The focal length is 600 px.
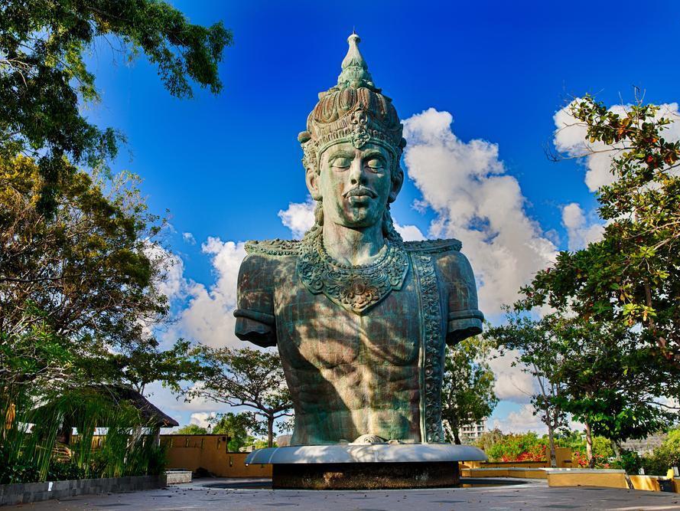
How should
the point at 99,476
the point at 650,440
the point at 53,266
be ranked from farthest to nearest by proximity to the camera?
the point at 650,440, the point at 53,266, the point at 99,476

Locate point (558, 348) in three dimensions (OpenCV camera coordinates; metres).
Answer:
(7.05, 3.01, 19.15)

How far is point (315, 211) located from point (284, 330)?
6.85 feet

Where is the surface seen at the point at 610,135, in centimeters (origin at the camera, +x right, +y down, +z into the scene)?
(406, -179, 892)

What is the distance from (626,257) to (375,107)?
5498mm

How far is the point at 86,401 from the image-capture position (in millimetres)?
9435

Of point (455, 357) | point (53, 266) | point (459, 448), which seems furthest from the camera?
point (455, 357)

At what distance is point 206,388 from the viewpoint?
1102 inches

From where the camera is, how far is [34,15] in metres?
8.02

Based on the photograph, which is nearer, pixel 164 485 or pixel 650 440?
pixel 164 485

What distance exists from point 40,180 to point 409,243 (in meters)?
10.5

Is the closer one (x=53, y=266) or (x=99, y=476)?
(x=99, y=476)

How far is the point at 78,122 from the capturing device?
32.4 ft

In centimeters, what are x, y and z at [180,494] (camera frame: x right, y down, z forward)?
(-190, 283, 708)

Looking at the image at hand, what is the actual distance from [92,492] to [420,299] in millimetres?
5143

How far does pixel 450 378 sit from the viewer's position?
961 inches

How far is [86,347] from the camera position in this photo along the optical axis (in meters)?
17.2

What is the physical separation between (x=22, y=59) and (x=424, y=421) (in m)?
8.13

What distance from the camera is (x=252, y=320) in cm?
865

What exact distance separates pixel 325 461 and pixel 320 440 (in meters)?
1.27

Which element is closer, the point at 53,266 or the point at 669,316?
the point at 669,316

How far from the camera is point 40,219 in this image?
51.3ft

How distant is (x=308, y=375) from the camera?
8.46m
